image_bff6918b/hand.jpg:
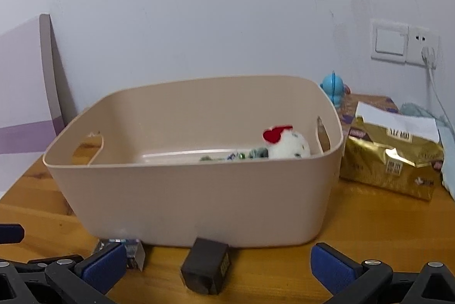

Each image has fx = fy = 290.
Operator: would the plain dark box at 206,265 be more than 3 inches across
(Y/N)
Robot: N
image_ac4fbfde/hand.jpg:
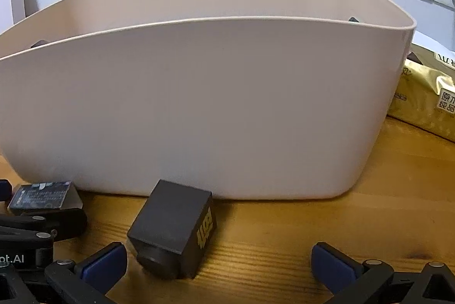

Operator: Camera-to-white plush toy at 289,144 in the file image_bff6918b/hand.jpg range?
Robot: approx. 12.2 inches
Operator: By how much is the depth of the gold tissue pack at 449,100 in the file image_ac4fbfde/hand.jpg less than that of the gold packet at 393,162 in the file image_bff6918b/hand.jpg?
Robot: 4.4 inches
